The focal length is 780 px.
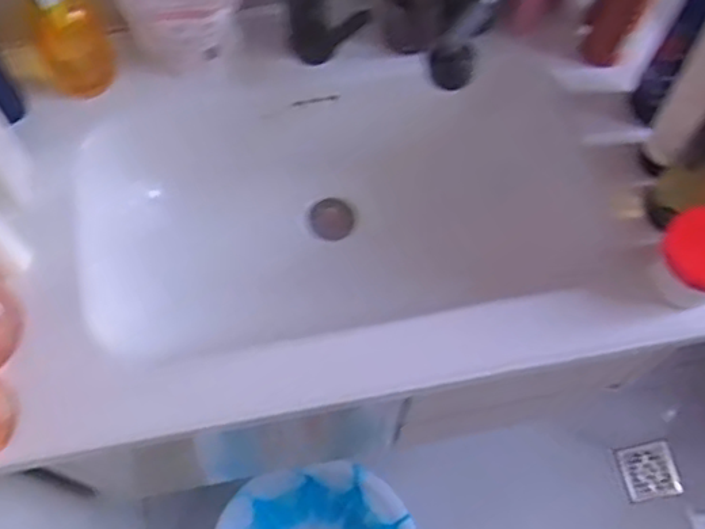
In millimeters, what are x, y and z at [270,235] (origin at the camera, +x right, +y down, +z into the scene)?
(-97, -34, 922)

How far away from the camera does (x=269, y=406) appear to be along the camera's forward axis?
736 millimetres

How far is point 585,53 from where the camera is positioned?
912 millimetres

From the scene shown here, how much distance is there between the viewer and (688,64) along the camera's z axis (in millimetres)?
739

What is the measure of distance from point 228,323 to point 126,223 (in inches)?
6.40

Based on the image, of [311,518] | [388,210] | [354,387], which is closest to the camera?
[354,387]

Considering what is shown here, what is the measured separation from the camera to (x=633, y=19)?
0.815 m

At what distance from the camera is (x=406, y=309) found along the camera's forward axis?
3.030ft

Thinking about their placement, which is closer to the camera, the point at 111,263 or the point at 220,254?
the point at 111,263

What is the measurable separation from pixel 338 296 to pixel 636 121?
1.260ft

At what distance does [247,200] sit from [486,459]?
0.807 m

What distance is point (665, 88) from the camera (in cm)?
78.7

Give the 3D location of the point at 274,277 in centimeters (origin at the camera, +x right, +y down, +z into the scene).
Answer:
(-9.2, 1.5, 91.5)

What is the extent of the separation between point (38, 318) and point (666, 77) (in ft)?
2.158

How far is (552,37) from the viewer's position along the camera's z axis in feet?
2.985

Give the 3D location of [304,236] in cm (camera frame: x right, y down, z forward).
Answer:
(-5.7, -3.3, 92.6)

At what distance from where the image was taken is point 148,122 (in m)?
0.876

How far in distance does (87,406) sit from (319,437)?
2.157ft

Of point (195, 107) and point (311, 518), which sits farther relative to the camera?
point (311, 518)

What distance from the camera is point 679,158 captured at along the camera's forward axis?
0.791 metres

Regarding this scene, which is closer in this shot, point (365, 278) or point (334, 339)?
point (334, 339)

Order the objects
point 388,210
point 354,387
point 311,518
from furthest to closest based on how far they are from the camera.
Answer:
1. point 311,518
2. point 388,210
3. point 354,387

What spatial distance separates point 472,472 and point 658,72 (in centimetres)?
92.6
